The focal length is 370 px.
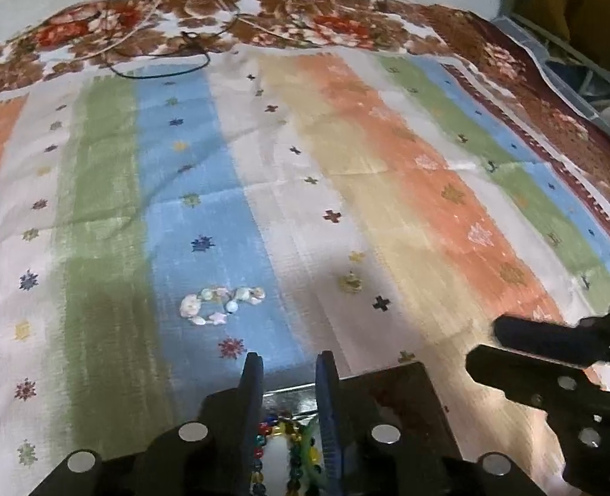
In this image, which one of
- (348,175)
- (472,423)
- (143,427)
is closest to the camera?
(143,427)

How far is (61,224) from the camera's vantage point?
33.6 cm

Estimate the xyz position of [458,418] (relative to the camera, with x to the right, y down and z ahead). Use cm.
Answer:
(13.2, 14.1, 26.6)

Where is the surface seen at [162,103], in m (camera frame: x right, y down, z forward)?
(-0.216, -0.227, 0.505)

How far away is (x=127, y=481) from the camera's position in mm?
61

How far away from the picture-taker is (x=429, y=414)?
21.6 cm

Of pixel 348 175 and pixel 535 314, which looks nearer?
pixel 535 314

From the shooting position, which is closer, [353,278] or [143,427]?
[143,427]

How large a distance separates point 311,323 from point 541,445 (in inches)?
9.92

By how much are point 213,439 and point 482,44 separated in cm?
122.6

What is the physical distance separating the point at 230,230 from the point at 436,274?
0.721 feet

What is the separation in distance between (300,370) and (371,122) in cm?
41.2

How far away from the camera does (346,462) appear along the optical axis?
0.07m

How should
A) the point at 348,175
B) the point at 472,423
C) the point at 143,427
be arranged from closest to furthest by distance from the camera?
1. the point at 143,427
2. the point at 472,423
3. the point at 348,175

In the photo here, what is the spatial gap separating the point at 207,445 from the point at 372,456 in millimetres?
37

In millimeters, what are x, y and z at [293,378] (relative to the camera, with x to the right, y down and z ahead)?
(-9, 104, 279)

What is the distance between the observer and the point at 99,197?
36.9cm

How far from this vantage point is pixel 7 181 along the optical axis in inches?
14.32

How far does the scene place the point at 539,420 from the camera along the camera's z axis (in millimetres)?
268

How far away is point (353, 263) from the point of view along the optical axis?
0.36m

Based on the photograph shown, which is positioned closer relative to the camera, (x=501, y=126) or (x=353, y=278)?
(x=353, y=278)

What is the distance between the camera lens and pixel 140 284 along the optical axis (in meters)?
0.31

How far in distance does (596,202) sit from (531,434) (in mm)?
553
